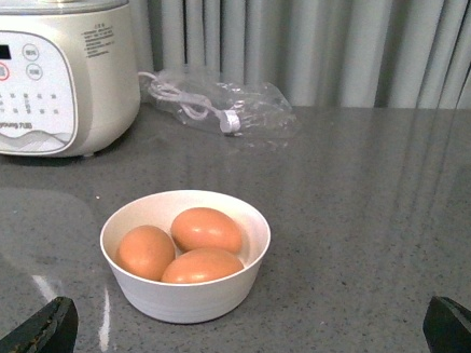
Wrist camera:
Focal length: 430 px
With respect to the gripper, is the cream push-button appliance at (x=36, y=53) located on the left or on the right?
left
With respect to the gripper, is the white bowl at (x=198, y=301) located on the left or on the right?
left
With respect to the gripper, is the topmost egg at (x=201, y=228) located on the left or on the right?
left
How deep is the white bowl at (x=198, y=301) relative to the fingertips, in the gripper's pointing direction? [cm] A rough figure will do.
13 cm
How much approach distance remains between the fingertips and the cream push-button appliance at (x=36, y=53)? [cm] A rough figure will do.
37 cm
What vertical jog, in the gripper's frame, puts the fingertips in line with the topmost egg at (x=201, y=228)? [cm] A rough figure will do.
down 10 cm
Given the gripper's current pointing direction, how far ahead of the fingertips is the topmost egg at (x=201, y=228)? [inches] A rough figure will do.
8 in
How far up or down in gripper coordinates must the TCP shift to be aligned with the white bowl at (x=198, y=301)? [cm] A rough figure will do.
down 11 cm
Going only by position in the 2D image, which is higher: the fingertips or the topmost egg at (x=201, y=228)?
the topmost egg at (x=201, y=228)
